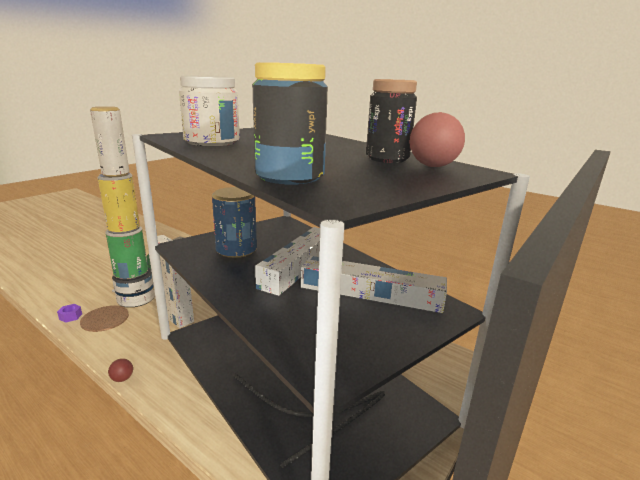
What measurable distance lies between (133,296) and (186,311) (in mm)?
151

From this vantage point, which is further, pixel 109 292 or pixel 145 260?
pixel 109 292

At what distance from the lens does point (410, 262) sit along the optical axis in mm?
2758

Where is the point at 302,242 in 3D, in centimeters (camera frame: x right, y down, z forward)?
(-3.0, 0.4, 67.7)

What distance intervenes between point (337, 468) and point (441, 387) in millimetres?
258

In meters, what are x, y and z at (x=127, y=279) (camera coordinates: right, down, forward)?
(-0.433, 0.089, 0.900)

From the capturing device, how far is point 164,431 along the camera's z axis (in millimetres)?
613

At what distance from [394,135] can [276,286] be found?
0.268 metres

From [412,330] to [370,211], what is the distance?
245 millimetres

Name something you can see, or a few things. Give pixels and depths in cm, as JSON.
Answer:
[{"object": "jar", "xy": [209, 110], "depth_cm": 56.9}, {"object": "ball", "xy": [437, 139], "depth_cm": 47.0}, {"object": "box", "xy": [287, 263], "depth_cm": 60.2}, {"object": "can", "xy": [127, 254], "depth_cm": 87.5}]

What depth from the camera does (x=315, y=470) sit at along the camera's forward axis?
1.332 feet

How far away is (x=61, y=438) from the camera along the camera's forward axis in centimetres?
137.9

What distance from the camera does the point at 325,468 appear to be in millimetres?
404

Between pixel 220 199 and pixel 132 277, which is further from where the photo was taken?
pixel 132 277

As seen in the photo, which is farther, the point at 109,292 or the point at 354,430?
the point at 109,292

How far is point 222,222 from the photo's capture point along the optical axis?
67.8 centimetres

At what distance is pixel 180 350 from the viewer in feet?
2.548

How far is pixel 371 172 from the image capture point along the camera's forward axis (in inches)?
18.62
